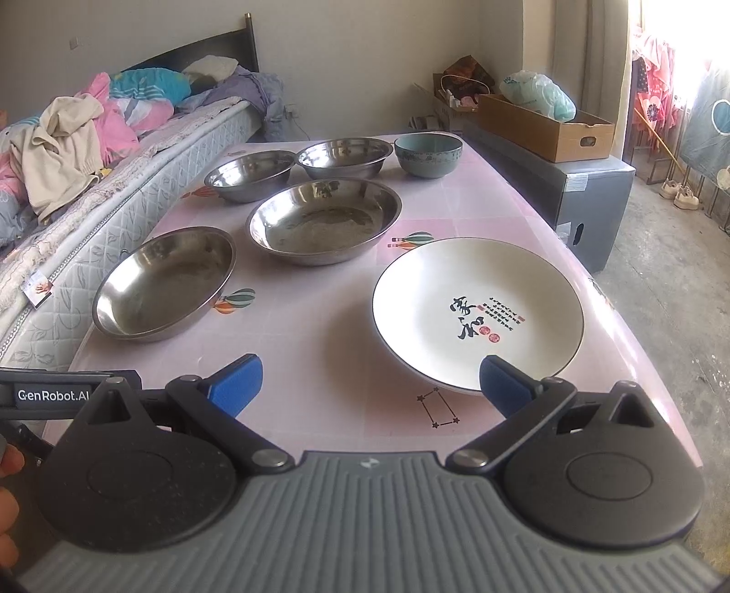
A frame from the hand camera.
Question: Could a parallel gripper set to 6 cm close around the teal ceramic bowl at (428, 155)? Return JSON.
Answer: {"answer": false}

Question: Depth of the teal ceramic bowl at (428, 155) from the viewer (centimeters)? A rough figure will do. Return JSON.
Answer: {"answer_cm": 50}

Question: Please report the distance between the lens and the dark cabinet at (588, 200). Give it in centimeters. A rough figure will do. Return JSON.
Answer: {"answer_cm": 82}

Question: distance from camera to the cardboard box at (547, 126) (centimeters)? A rough figure will do. Return JSON.
Answer: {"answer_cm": 78}

